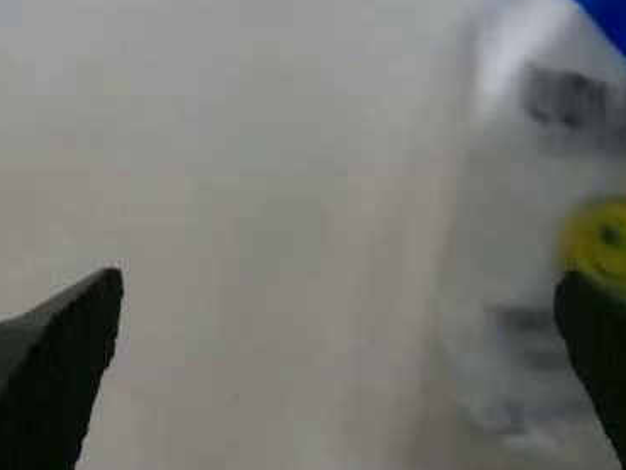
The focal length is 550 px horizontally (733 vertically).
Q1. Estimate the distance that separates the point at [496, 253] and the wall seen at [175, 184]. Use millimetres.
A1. Close to 265 mm.

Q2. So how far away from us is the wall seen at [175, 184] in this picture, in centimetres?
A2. It's roughly 46 cm from the lens.

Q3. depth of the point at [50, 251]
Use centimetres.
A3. Roughly 46 cm from the viewpoint.

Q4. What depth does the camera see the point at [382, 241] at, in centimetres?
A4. 49 cm or so.

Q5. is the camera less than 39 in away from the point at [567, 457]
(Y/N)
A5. Y

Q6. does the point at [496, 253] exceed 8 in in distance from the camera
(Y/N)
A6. Y

